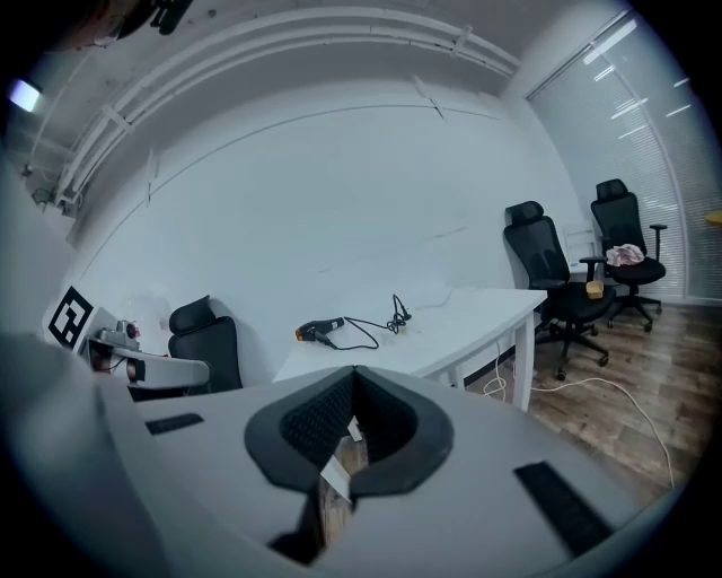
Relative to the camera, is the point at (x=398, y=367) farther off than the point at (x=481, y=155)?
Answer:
No.
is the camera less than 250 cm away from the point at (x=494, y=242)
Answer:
Yes.
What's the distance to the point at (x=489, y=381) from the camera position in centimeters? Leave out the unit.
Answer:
96.4
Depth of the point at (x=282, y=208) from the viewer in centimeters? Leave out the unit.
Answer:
87.2
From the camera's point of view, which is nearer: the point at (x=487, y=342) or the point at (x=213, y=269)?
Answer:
point at (x=487, y=342)
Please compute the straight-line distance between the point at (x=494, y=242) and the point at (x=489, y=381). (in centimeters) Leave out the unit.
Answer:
101.3
